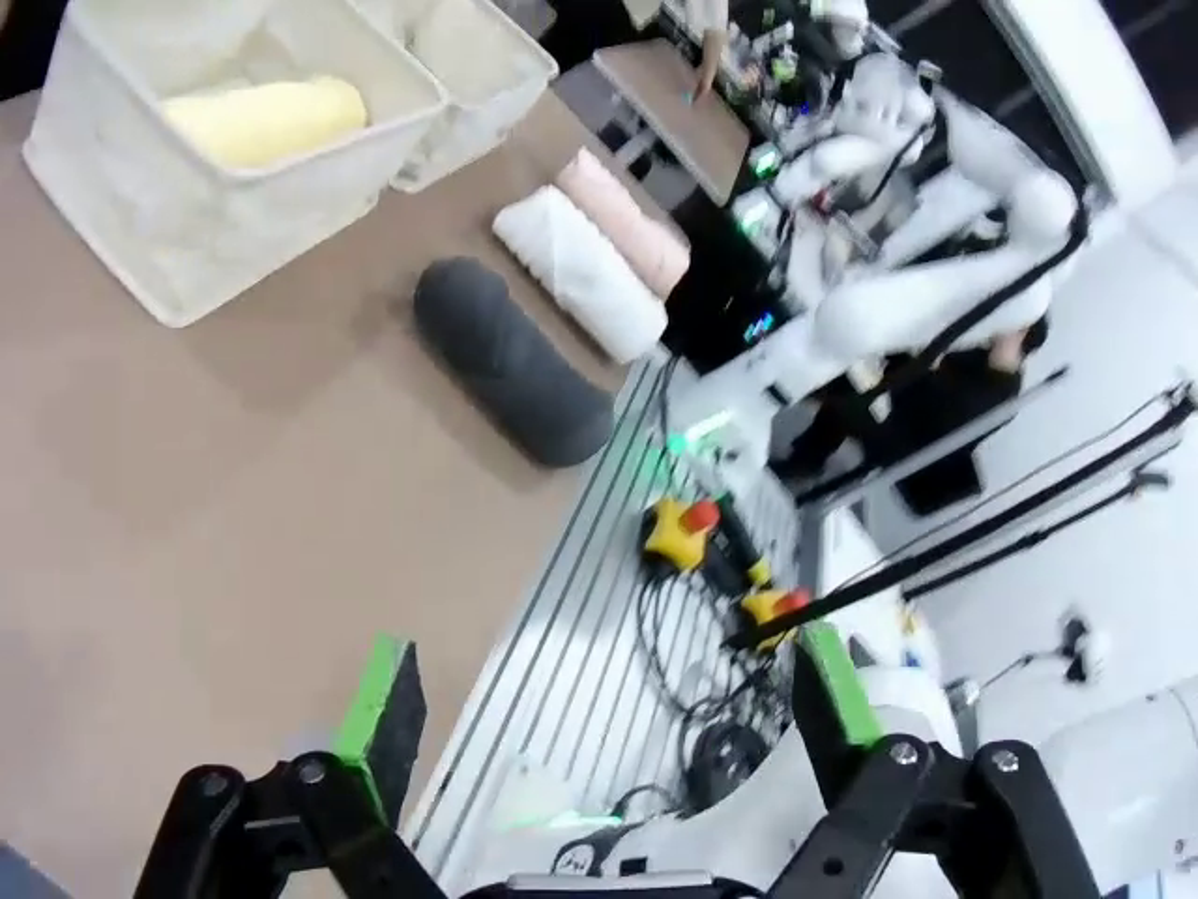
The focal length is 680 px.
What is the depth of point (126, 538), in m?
0.313
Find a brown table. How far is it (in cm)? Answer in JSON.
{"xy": [169, 506], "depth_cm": 34.1}
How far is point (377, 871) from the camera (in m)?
0.076
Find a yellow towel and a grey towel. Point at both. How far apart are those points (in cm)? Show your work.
Yellow towel: pixel (262, 122), depth ≈ 42.6 cm
Grey towel: pixel (506, 366), depth ≈ 54.6 cm
Gap across the image ≈ 25.2 cm
Depth gap = 54.6 - 42.6 = 12.0 cm
Total distance = √(gap across the image² + depth gap²) = √(25.2² + 12.0²) = 27.9 cm
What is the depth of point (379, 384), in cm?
50.5
